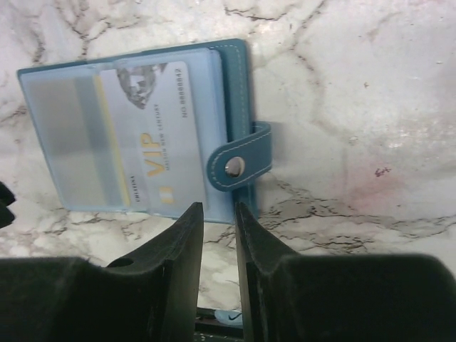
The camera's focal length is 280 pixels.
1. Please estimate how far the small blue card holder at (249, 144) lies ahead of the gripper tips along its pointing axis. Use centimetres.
0.9 cm
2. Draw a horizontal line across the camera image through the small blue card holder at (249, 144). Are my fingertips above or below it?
Below
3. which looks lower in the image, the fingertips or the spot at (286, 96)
The fingertips
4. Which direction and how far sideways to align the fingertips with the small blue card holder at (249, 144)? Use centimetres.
Right: 1.5 cm
